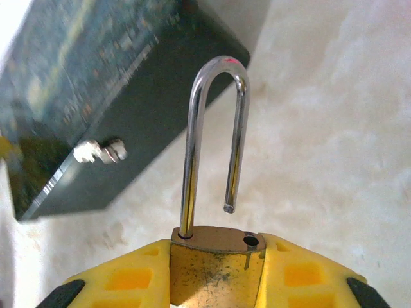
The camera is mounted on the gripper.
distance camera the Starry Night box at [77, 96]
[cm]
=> 17.9 cm
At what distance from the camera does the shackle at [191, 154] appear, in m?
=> 0.079 m
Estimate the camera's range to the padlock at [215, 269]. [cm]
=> 7.7 cm
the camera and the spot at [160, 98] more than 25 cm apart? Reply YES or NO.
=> NO
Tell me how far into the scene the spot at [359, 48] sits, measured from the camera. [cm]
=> 15.4 cm
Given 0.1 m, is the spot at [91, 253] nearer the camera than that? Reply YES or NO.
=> NO
